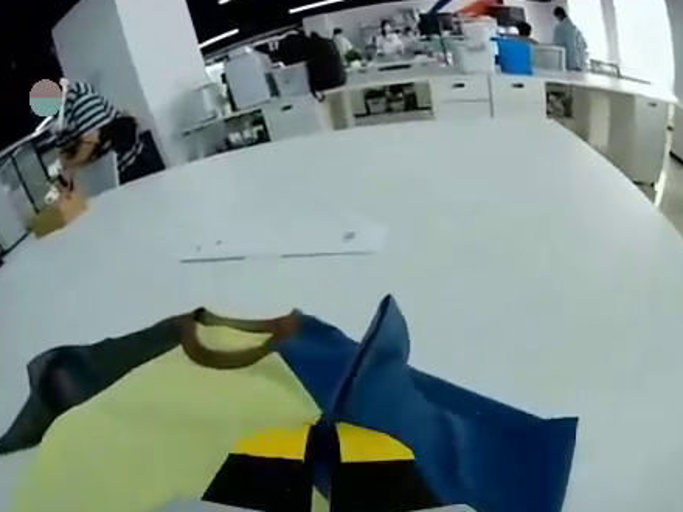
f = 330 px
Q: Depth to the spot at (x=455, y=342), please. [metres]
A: 0.25
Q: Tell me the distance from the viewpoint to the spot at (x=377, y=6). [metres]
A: 4.47
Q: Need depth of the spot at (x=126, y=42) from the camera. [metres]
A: 1.89
